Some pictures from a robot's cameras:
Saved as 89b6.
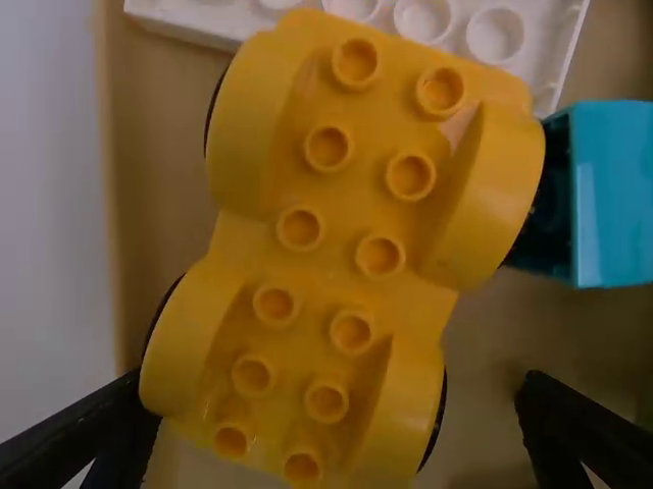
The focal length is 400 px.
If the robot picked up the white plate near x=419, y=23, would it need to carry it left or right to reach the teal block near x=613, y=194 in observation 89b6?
Right.
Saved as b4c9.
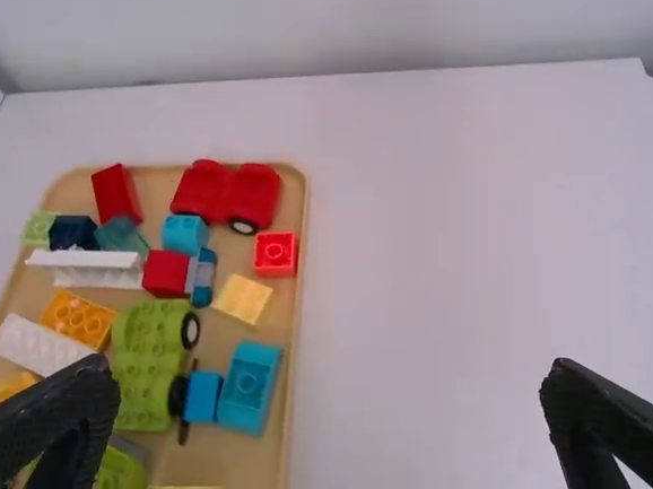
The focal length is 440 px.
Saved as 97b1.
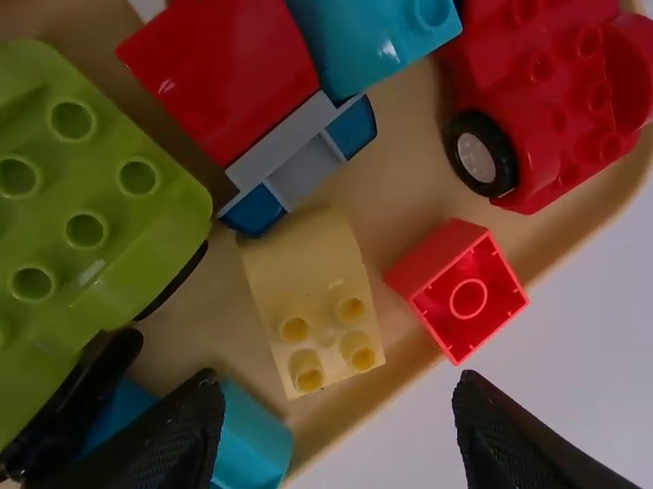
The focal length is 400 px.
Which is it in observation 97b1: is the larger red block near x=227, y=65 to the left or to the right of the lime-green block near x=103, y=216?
Right.
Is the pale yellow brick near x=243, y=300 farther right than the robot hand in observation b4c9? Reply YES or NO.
NO.
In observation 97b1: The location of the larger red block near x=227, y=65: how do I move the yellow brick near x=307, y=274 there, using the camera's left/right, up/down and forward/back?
0.014 m left; 0.045 m up; 0.027 m back.
